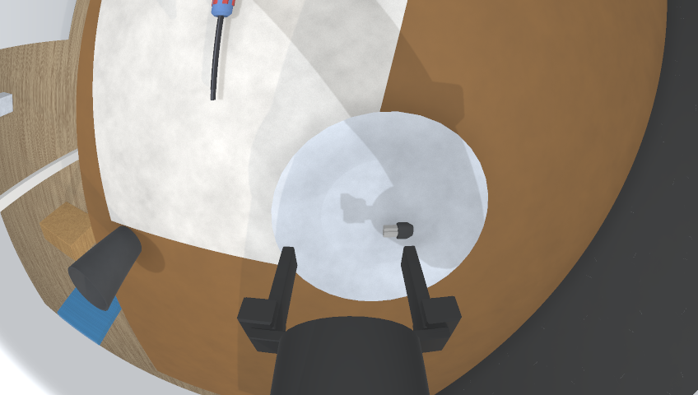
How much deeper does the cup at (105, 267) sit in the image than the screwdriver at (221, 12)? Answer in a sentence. The depth of the cup at (105, 267) minus the depth of the screwdriver at (221, 12) comes out to 4.9 cm.
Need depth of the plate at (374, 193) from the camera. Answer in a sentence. Seen from the camera, the plate at (374, 193) lies at a depth of 25.7 cm.
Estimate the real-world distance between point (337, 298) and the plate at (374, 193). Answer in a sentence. The real-world distance between point (337, 298) and the plate at (374, 193) is approximately 16.9 cm.
